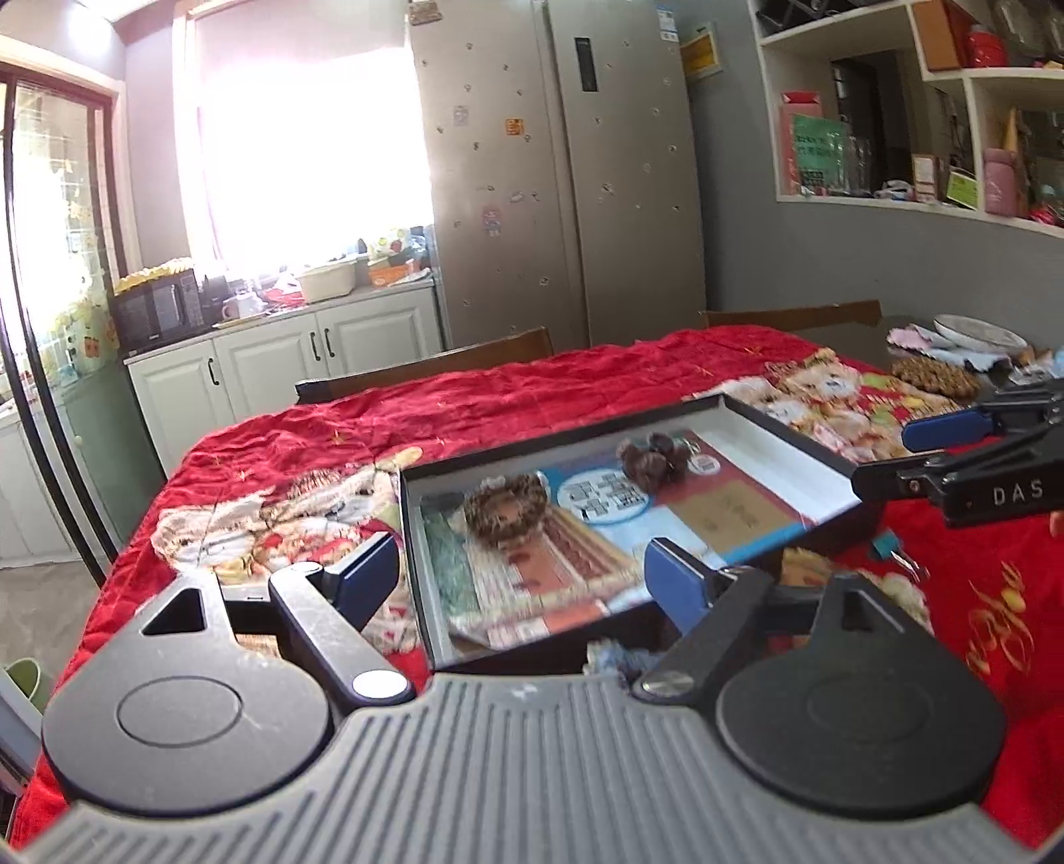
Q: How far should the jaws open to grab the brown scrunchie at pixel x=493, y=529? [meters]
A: About 0.064 meters, judging by the image.
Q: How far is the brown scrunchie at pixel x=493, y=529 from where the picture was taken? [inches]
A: Its depth is about 13.6 inches.
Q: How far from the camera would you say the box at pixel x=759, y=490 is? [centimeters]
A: The depth is 36.6 centimeters.
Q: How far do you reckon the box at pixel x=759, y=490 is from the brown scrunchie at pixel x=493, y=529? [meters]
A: Around 0.213 meters.
